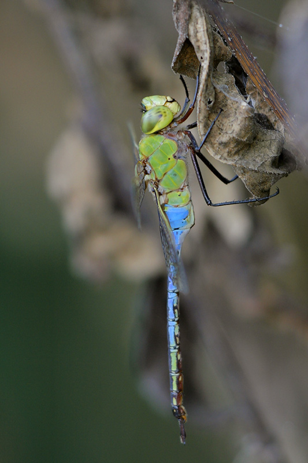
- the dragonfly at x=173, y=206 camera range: 13.9 cm.
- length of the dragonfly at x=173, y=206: 7.7 cm.
